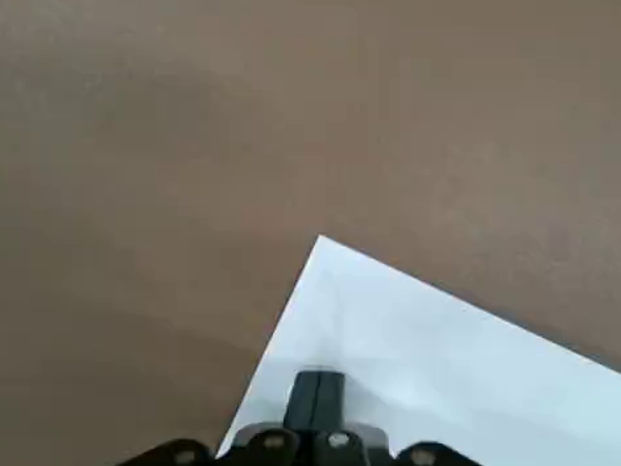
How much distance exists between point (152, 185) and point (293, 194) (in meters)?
0.040

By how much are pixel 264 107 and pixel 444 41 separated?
5.6 cm

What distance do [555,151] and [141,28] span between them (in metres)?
0.126

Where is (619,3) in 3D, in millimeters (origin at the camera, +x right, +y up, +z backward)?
(93, 70, -147)

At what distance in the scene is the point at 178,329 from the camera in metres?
0.155

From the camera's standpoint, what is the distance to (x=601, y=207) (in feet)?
0.505

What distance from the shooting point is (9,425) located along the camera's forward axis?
15.7 cm

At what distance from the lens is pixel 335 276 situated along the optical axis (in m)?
0.154

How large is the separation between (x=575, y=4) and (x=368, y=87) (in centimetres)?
6.8

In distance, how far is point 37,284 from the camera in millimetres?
152

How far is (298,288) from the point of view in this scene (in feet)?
0.505

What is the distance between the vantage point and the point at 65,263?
15.2cm

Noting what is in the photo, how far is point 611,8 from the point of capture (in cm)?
14.7

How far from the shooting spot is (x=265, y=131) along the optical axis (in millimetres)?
149

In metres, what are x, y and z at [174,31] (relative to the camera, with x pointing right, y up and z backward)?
(-0.038, 0.056, -0.145)

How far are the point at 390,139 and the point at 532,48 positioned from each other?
0.167ft

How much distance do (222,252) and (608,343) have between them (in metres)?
0.126

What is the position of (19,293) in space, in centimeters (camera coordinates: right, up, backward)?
(-8.3, -1.7, -15.2)
